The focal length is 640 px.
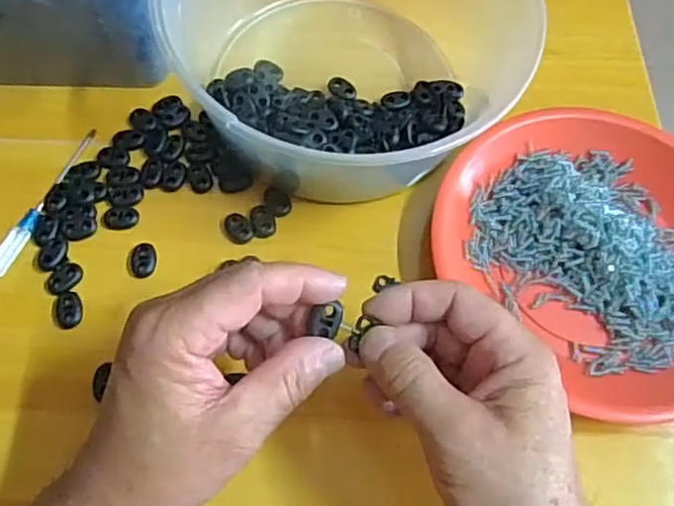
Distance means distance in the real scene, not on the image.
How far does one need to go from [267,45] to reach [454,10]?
14.2cm

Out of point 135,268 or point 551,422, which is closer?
point 551,422

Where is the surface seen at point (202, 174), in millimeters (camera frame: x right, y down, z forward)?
(-90, -52, 419)

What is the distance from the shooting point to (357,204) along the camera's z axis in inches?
16.65

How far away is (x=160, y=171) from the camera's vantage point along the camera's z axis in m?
0.419

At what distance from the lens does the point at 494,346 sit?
28.4 centimetres

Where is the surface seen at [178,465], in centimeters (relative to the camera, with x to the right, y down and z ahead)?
(-6.1, 8.0, 25.2)

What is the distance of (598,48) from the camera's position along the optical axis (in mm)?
490

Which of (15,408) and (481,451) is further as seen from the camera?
(15,408)

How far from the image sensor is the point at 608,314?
0.388m

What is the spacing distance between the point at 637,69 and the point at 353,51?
21.3cm

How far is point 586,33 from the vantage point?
0.501 m

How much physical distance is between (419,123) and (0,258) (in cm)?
27.7

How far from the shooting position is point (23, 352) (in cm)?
37.4

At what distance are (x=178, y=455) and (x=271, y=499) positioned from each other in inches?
4.45

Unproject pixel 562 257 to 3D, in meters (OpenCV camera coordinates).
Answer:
(0.137, 0.002, 0.394)

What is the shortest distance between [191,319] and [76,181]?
7.94 inches

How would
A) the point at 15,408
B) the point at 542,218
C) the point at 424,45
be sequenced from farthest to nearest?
the point at 424,45 → the point at 542,218 → the point at 15,408

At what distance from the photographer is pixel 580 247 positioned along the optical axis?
39.1 cm

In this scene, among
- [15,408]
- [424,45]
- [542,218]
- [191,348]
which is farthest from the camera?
[424,45]

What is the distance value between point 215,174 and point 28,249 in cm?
12.5

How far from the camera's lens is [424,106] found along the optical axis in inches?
17.05

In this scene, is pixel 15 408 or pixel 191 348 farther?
pixel 15 408
